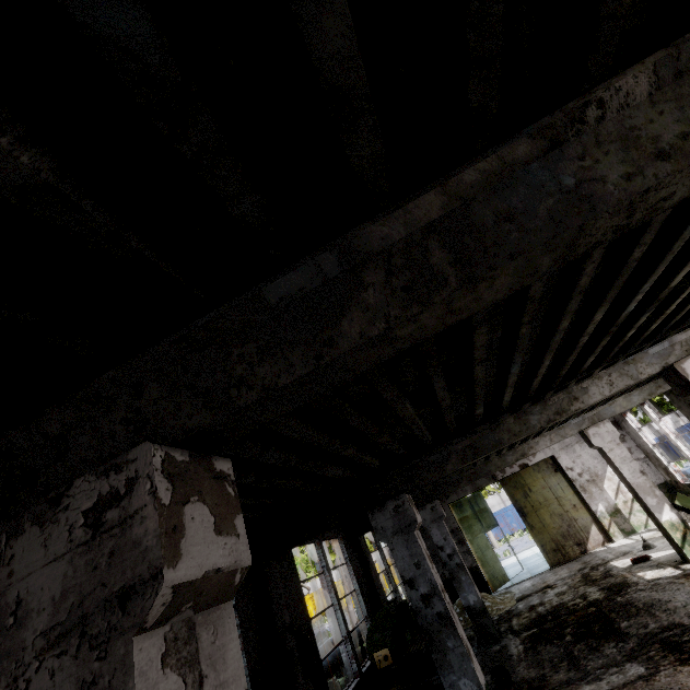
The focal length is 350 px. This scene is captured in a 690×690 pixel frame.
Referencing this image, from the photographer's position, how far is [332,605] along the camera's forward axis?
9314mm

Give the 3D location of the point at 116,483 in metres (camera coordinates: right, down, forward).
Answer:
(-0.93, 0.57, 1.43)

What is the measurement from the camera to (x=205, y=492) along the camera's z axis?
1601mm

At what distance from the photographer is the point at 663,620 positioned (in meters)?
7.19

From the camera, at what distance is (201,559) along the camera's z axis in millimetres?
1392

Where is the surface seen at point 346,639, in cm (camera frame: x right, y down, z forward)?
(3, 754, 895)

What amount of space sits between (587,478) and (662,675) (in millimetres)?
11607

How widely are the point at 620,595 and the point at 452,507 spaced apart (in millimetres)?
8395

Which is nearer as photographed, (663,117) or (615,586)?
(663,117)

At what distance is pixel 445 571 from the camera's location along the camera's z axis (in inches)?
631

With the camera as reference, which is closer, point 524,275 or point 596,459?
point 524,275

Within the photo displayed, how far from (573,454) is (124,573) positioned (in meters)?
19.3

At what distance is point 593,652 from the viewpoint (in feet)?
23.7

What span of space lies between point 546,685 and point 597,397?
578 cm

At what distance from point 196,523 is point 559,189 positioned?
2.01 metres

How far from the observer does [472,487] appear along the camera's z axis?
670 inches

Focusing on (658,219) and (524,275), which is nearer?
(524,275)

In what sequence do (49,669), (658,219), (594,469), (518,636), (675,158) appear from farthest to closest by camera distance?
(594,469) > (518,636) > (658,219) > (675,158) > (49,669)

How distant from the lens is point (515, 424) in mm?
6496

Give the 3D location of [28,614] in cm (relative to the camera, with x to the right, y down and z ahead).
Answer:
(-119, 101, 132)

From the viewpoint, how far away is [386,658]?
338 inches

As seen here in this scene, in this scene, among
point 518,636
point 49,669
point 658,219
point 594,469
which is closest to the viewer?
point 49,669

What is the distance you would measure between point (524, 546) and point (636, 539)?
13.0 m
